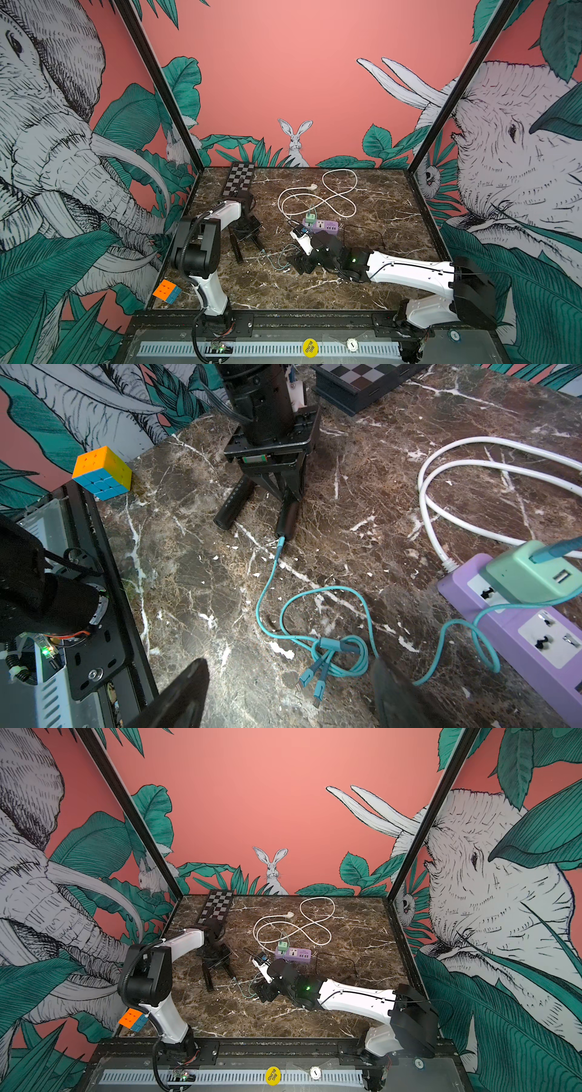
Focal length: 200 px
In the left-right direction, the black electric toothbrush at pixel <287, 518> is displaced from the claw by 3 mm to the left.
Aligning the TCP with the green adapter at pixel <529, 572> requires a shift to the right.
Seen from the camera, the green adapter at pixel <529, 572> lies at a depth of 157 mm.
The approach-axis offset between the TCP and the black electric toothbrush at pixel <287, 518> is 203 mm.
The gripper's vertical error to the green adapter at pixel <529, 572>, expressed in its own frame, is 4 mm up.
